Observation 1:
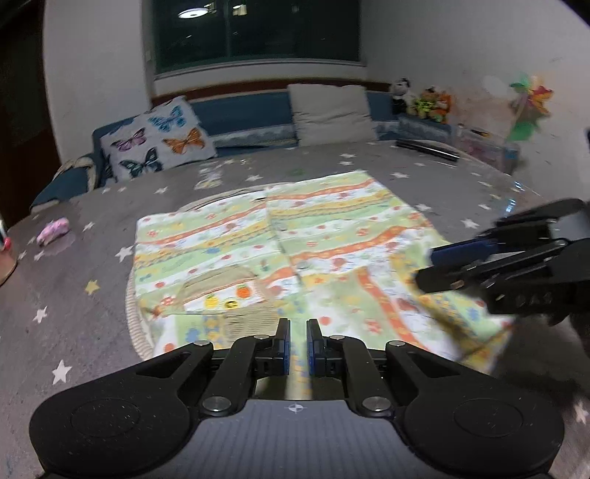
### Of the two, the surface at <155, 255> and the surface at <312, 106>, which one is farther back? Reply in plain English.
From the camera's viewpoint, the farther of the surface at <155, 255> and the surface at <312, 106> is the surface at <312, 106>.

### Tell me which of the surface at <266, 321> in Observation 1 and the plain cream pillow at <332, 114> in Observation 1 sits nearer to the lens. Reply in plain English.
Depth-wise, of the surface at <266, 321> in Observation 1 and the plain cream pillow at <332, 114> in Observation 1, the nearer is the surface at <266, 321> in Observation 1.

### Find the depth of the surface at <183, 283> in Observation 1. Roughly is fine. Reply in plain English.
The depth at the surface at <183, 283> in Observation 1 is 0.23 metres.

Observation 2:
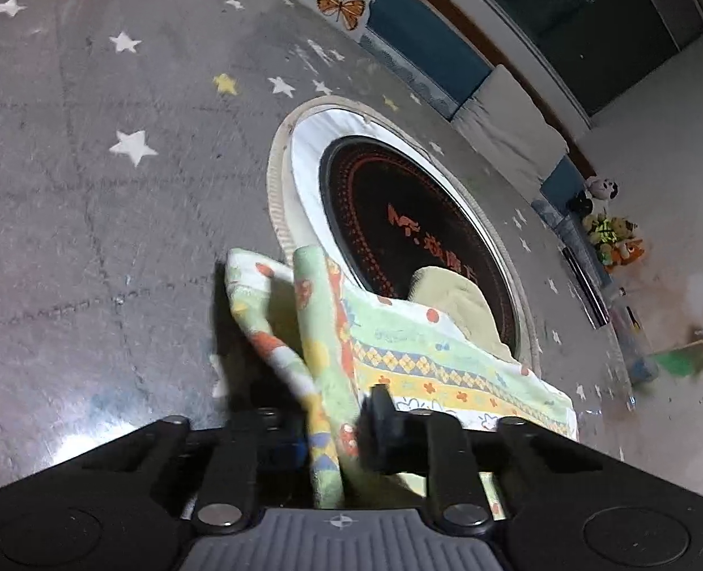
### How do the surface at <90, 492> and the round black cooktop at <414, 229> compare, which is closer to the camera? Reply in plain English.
Weighing the surface at <90, 492> against the round black cooktop at <414, 229> for camera distance, the nearer is the surface at <90, 492>.

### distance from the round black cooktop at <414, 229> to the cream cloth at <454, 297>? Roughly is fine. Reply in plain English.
The distance from the round black cooktop at <414, 229> to the cream cloth at <454, 297> is 0.07 metres.

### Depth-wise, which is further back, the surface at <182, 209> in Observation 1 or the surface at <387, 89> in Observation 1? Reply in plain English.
Between the surface at <387, 89> in Observation 1 and the surface at <182, 209> in Observation 1, the one that lies farther from the camera is the surface at <387, 89> in Observation 1.

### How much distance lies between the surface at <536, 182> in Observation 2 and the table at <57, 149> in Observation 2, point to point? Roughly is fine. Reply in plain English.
The distance of the surface at <536, 182> in Observation 2 from the table at <57, 149> in Observation 2 is about 2.10 metres.

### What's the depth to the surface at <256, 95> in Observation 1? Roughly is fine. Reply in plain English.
Along the camera's viewing axis, the surface at <256, 95> in Observation 1 is 1.59 metres out.

